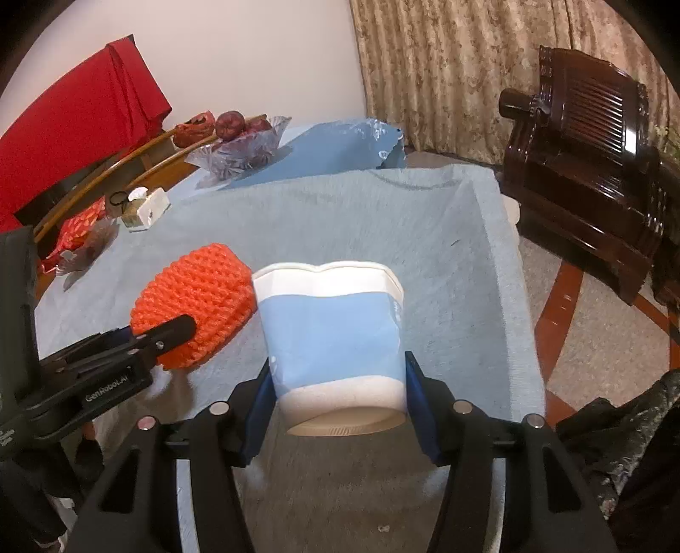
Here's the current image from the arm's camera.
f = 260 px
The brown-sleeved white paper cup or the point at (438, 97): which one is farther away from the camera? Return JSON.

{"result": null}

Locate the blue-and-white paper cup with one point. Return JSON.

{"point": [332, 340]}

